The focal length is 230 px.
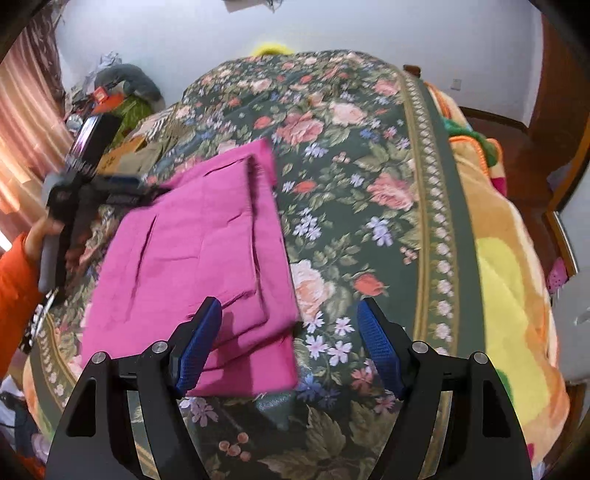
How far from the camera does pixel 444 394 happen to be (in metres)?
0.10

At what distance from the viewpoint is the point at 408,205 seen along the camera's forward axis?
0.19m

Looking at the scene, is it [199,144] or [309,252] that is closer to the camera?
[309,252]

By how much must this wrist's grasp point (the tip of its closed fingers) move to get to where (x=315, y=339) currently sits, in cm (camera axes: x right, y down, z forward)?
(1.6, 2.3, 0.4)

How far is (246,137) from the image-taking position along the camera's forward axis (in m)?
0.30

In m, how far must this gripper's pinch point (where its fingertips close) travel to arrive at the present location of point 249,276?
0.03

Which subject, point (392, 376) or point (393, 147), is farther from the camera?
point (393, 147)

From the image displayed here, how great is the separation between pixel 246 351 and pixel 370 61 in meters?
0.60

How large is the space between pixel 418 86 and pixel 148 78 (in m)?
1.71

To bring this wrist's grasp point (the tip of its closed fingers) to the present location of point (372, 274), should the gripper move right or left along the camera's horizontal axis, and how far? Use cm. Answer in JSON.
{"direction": "right", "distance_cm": 6.0}

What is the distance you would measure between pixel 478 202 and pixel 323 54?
0.61m

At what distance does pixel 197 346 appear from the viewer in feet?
0.26

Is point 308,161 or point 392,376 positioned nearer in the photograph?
point 392,376

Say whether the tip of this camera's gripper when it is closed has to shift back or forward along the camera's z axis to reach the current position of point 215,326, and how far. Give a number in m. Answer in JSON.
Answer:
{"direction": "back", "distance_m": 0.028}

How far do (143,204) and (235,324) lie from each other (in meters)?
0.19

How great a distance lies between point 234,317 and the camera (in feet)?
0.41

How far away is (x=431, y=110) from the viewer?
267mm

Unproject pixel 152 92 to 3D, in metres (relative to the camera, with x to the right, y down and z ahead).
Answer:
(-0.995, -1.102, 1.157)

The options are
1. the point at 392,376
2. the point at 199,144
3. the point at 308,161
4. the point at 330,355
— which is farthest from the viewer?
the point at 199,144

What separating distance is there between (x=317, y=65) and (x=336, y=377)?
646 millimetres

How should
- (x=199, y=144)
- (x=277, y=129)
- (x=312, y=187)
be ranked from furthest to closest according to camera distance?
(x=199, y=144)
(x=277, y=129)
(x=312, y=187)

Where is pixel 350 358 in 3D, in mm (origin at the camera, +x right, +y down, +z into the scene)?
(38, 70, 124)

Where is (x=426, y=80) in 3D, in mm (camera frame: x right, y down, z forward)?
(938, -1119, 1038)

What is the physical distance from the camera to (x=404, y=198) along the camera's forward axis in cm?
20.0

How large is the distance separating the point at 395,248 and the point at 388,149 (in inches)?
5.69

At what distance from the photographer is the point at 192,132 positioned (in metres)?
0.34

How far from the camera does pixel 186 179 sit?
0.835ft
